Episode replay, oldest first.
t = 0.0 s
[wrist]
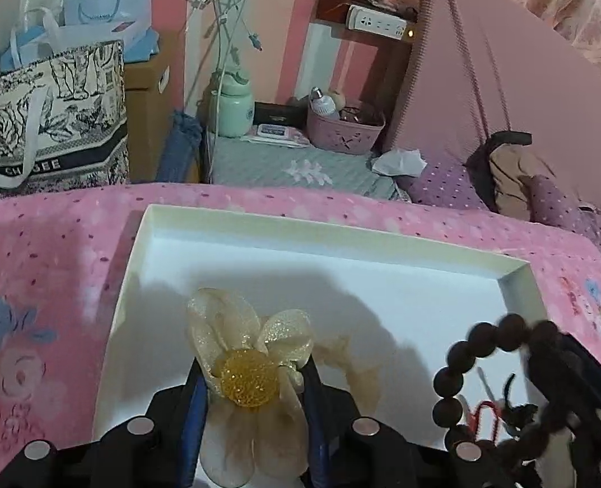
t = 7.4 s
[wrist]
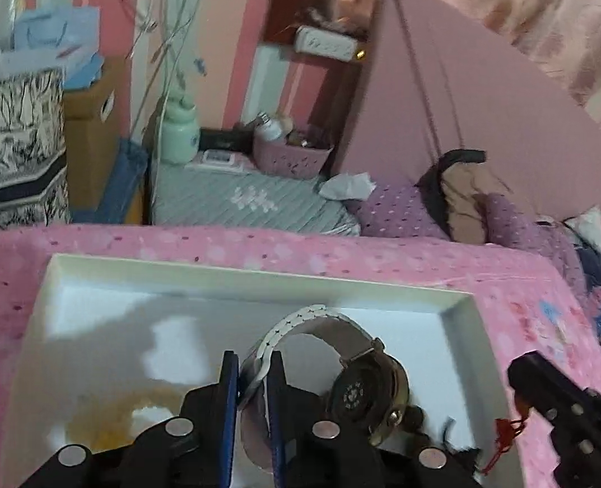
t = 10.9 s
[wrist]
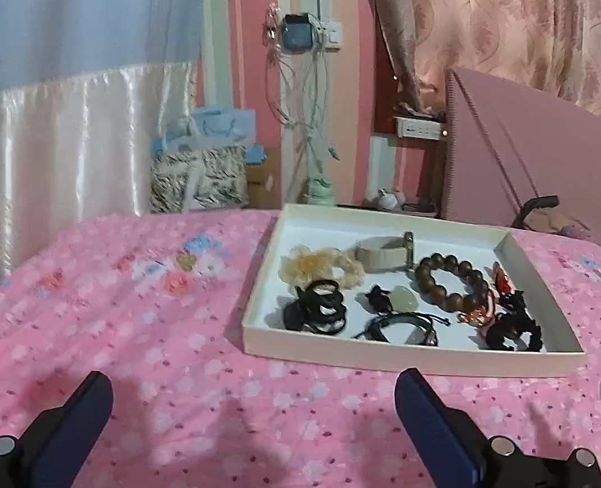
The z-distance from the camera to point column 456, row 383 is 0.25 meters.
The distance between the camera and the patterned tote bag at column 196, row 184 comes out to 0.69 meters.
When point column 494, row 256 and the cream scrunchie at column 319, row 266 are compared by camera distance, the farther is point column 494, row 256.
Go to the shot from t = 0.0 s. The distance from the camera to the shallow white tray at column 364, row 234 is 0.24 meters.
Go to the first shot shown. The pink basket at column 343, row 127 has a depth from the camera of 0.82 meters.
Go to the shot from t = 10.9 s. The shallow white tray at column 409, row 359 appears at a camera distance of 0.25 meters.
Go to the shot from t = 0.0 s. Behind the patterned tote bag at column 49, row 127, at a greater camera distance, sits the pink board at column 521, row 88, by 0.40 meters.
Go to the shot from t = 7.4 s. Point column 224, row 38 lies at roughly 0.68 meters from the camera.
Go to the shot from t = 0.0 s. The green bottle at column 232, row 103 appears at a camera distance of 0.75 meters.
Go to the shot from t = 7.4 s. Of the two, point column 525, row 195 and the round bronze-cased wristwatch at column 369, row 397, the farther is point column 525, row 195.
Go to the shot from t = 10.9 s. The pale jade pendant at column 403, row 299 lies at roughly 0.33 meters from the camera.
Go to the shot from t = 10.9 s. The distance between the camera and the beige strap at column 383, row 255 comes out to 0.37 meters.
